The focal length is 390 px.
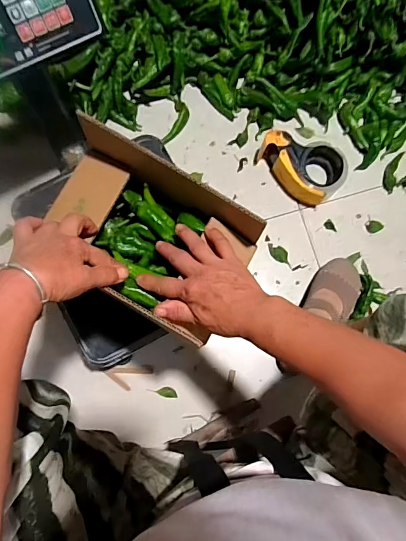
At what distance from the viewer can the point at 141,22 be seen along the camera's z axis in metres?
0.80

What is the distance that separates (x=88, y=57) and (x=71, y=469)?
0.72 m

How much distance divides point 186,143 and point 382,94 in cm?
40.5

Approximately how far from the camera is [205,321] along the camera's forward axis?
0.42 metres

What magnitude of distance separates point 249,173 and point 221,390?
44.6 cm

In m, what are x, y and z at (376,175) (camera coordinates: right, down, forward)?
(0.356, -0.189, 0.826)

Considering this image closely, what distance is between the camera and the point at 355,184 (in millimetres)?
822

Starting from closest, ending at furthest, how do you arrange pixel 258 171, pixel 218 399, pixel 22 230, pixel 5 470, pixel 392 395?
pixel 5 470 → pixel 392 395 → pixel 22 230 → pixel 218 399 → pixel 258 171

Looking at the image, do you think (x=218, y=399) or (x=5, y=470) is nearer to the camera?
(x=5, y=470)

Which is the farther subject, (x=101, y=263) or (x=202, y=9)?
(x=202, y=9)

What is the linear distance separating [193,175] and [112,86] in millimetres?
233

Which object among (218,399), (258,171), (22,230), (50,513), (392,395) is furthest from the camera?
(258,171)

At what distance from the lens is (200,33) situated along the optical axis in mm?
788

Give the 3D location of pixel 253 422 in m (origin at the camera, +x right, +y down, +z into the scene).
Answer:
(0.095, 0.290, 0.701)

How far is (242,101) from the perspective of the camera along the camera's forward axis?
32.65 inches

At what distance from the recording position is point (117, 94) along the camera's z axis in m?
0.81

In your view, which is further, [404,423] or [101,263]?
[101,263]

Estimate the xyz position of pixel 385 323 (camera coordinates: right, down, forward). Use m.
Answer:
(0.209, 0.063, 0.440)

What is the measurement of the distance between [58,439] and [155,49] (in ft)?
2.36

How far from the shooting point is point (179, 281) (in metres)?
0.44

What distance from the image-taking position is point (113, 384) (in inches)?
28.19

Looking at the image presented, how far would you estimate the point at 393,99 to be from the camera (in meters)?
0.86

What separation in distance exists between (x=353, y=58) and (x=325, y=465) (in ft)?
2.51
